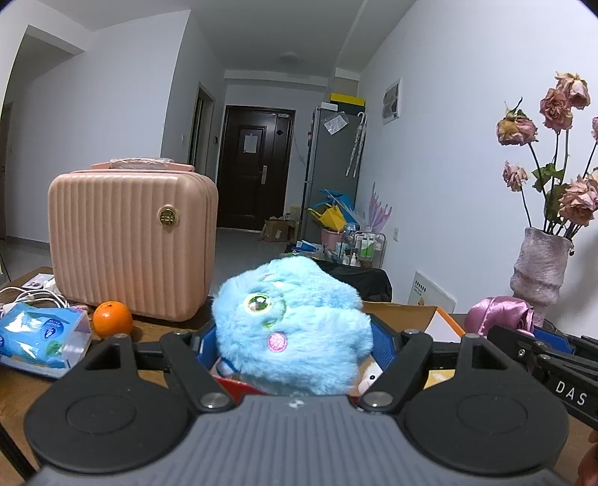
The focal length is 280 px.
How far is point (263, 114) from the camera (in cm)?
421.0
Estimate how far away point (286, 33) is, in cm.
247.8
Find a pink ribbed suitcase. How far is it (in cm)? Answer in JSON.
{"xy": [133, 231], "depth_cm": 35.4}
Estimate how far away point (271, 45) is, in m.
2.830
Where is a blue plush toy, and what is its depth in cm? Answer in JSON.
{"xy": [293, 331], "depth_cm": 11.7}
